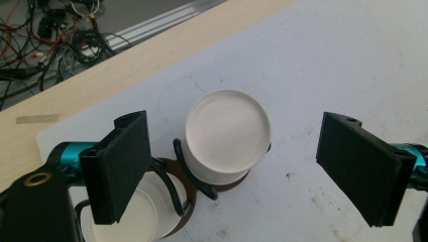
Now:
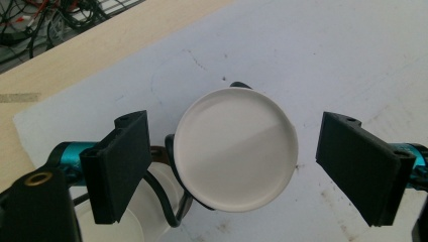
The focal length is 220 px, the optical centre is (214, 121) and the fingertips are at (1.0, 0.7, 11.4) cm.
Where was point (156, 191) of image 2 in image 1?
[167, 183]
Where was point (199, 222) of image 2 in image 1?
[201, 228]
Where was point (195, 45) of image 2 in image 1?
[195, 72]
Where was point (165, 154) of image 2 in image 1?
[169, 164]
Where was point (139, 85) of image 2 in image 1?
[147, 105]
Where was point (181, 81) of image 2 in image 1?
[183, 101]
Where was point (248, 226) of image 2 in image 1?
[246, 231]
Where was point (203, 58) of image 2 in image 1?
[202, 82]
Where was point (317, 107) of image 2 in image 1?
[302, 122]
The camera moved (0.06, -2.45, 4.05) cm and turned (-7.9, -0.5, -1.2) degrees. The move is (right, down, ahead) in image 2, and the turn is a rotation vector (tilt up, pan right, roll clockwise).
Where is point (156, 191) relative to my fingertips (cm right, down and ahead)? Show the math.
In image 1: (167, 183)
Lens distortion: small
With the camera's turn undone = (167, 183) rotated by (7.9, 0.5, 1.2) degrees = (169, 150)
Disparity in y = 150 - 191 = -41 px
Pixels from centre = 150 - 121 = 29 px
Depth = (focal length * move down - pixels from centre * move ahead) / disparity = (220 * (-2.45) - 29 * 4.05) / (-41) = (-539 - 117.45) / (-41) = -656.45 / (-41) = 16.0 cm
Right of the camera = (x - centre x) * depth / focal length = (156 - 214) * 16.0 / 220 = -4.2 cm
Down from the camera = (y - centre y) * depth / focal length = (191 - 121) * 16.0 / 220 = 5.1 cm
Offset = (right, down, depth) - fingertips = (-4.2, 5.1, 16.0) - (1.0, 0.7, 11.4) = (-5.2, 4.4, 4.6) cm
Would the fingertips close on that exact spot? no
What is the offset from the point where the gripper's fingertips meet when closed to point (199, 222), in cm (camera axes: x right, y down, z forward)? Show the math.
In image 1: (201, 228)
Lens distortion: small
With the camera's turn undone = (201, 228) rotated by (7.9, 0.5, 1.2) degrees = (202, 192)
Disparity in y = 192 - 222 = -30 px
Pixels from centre = 192 - 121 = 71 px
Depth = (focal length * move down - pixels from centre * move ahead) / disparity = (220 * (-2.45) - 71 * 4.05) / (-30) = (-539 - 287.55) / (-30) = -826.55 / (-30) = 27.6 cm
Right of the camera = (x - centre x) * depth / focal length = (199 - 214) * 27.6 / 220 = -1.9 cm
Down from the camera = (y - centre y) * depth / focal length = (222 - 121) * 27.6 / 220 = 12.7 cm
Offset = (right, down, depth) - fingertips = (-1.9, 12.7, 27.6) - (1.0, 0.7, 11.4) = (-2.9, 12.0, 16.2) cm
Would the fingertips close on that exact spot? no
